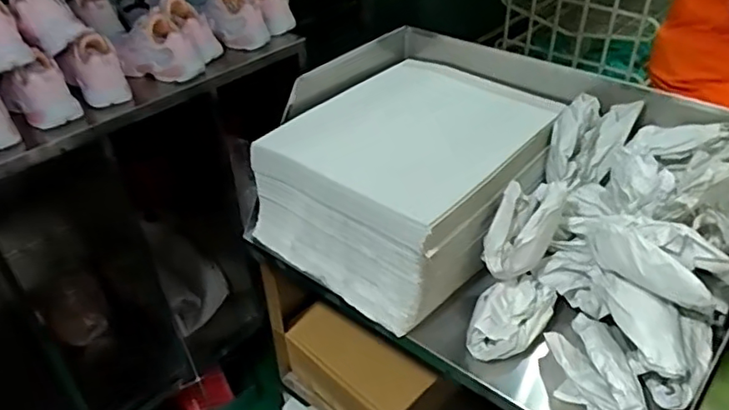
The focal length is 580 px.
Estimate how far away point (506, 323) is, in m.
0.681
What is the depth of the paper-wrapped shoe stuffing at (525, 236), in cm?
70.7
